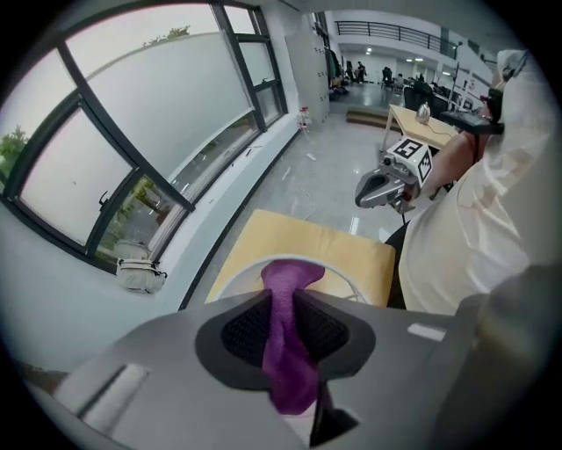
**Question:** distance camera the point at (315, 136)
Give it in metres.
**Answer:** Estimated at 2.22 metres.

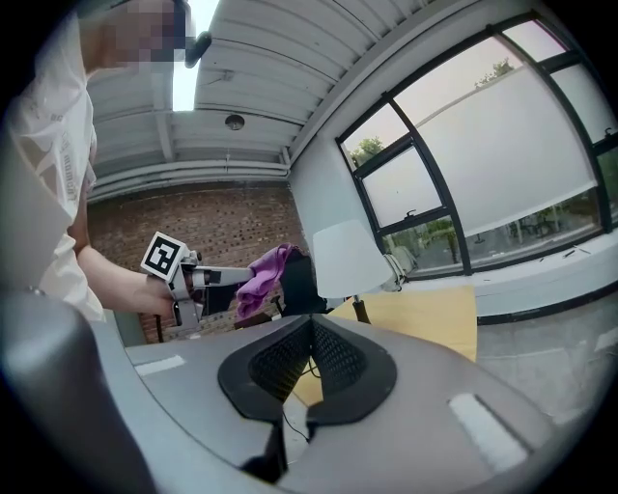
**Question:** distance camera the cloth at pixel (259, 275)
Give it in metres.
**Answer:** Estimated at 0.25 metres.

